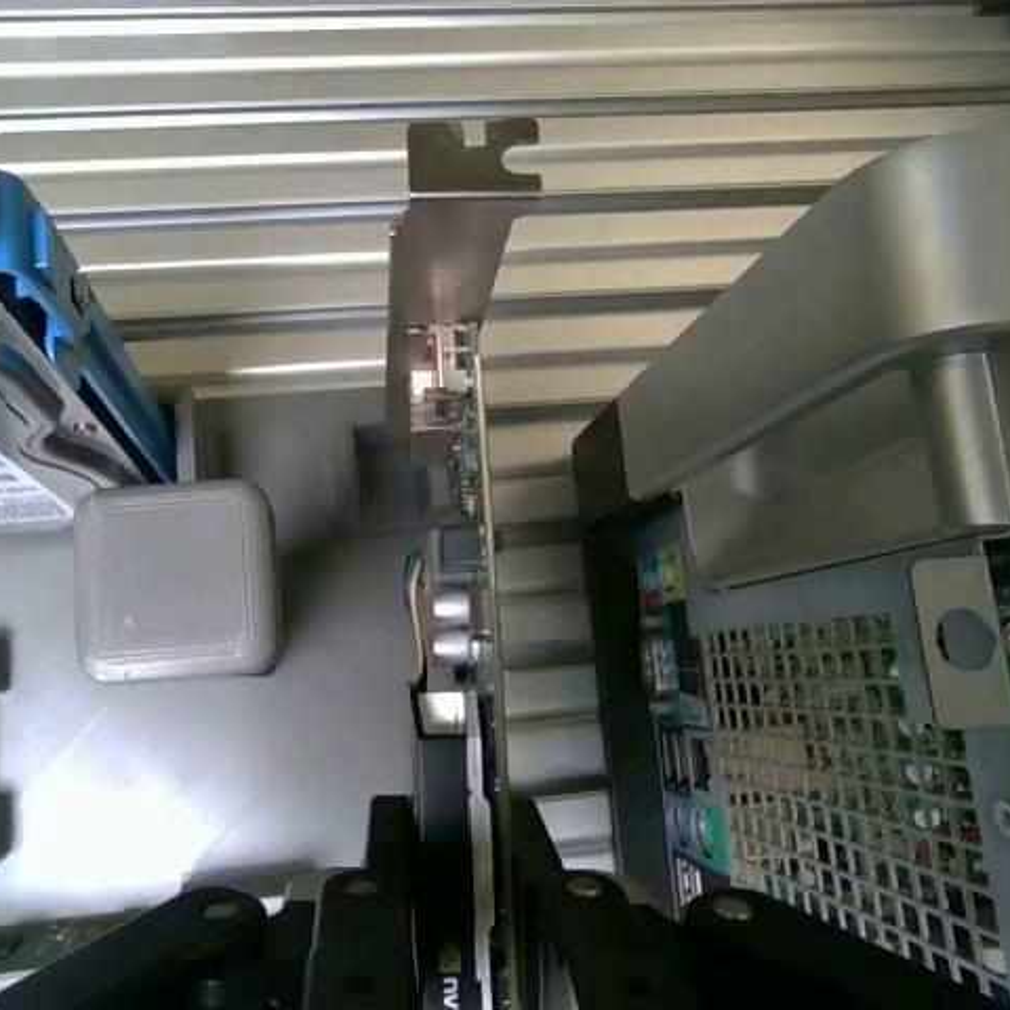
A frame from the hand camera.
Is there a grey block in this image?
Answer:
Yes
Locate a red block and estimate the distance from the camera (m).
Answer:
No red block visible
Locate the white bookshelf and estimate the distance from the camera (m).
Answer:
No white bookshelf visible
